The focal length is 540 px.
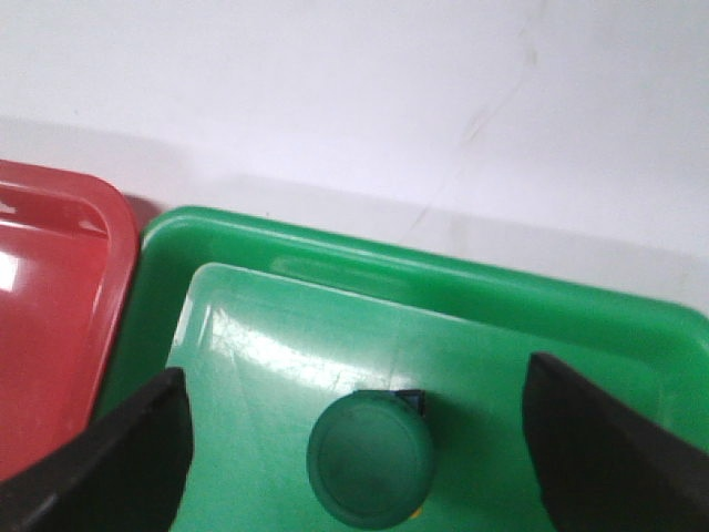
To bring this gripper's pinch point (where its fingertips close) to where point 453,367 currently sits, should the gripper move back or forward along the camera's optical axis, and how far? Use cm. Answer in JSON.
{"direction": "forward", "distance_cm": 11.8}

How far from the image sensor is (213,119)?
28.1cm

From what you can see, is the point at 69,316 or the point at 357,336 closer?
the point at 357,336

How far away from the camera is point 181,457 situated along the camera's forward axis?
0.347 ft

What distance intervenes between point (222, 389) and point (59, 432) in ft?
0.216

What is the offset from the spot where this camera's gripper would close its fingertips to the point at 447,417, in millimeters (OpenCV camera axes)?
(37, 37, 114)

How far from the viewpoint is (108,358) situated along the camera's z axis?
0.228 meters

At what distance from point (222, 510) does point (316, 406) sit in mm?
59

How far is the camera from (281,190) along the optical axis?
265mm

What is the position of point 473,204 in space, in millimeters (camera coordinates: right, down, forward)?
(56, -22, 248)

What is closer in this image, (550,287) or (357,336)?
(550,287)

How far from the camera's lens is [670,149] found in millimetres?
238

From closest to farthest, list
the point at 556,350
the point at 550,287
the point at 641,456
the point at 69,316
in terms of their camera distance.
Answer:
the point at 641,456 < the point at 550,287 < the point at 556,350 < the point at 69,316

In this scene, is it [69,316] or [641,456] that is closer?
[641,456]

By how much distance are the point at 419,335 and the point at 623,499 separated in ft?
0.531

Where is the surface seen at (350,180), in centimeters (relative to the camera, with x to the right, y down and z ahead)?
(0.0, -3.5, 26.0)

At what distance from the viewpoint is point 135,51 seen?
297 mm

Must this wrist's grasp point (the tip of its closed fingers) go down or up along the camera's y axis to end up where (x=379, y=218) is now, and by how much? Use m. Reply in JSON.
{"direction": "up", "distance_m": 0.048}

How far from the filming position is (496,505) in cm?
22.0

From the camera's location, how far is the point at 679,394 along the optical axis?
0.210 meters

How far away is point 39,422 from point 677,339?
0.912 feet

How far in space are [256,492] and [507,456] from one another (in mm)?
107

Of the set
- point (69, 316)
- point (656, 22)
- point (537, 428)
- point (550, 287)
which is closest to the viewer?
point (537, 428)

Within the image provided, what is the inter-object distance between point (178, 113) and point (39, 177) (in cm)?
7.3

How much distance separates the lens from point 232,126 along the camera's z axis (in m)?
0.278

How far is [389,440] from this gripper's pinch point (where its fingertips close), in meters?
0.048

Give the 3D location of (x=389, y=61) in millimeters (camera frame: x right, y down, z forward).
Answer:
(19, -95, 270)
